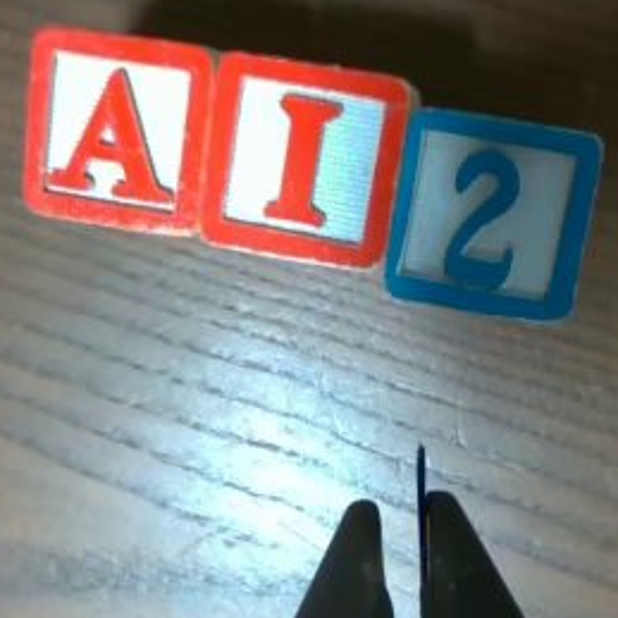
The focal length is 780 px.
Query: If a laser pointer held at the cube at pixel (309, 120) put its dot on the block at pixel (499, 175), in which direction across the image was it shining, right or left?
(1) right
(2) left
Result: 1
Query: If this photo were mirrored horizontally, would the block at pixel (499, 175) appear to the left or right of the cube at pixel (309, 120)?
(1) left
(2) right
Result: 1
